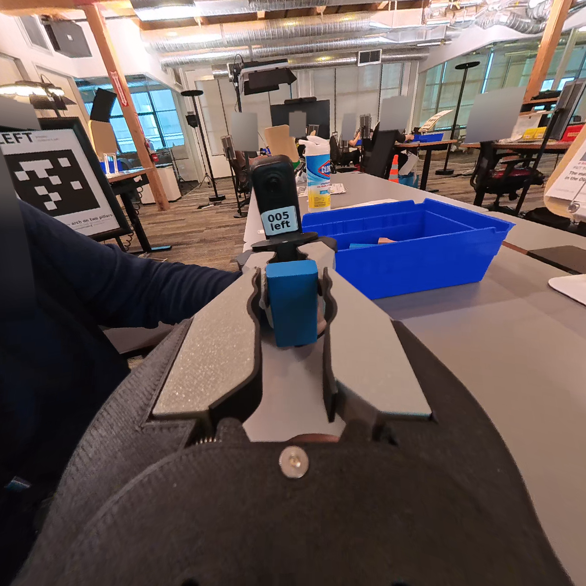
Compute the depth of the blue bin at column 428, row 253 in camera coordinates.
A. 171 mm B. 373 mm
B.
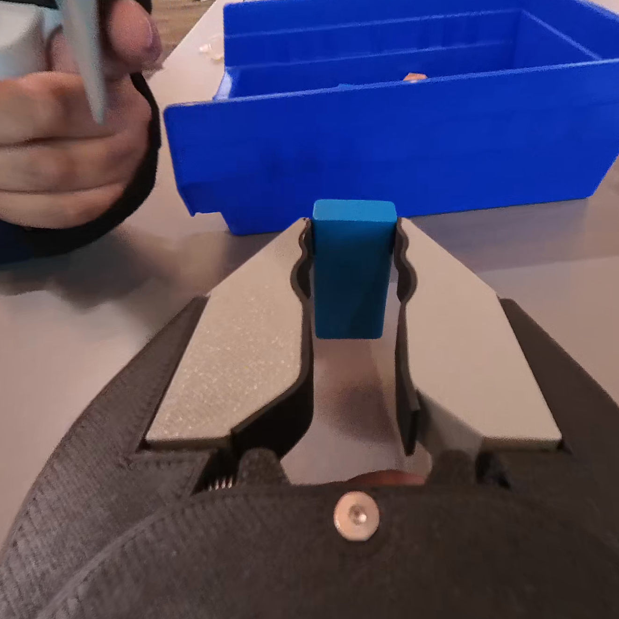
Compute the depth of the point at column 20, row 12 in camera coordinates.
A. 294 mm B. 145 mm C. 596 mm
B.
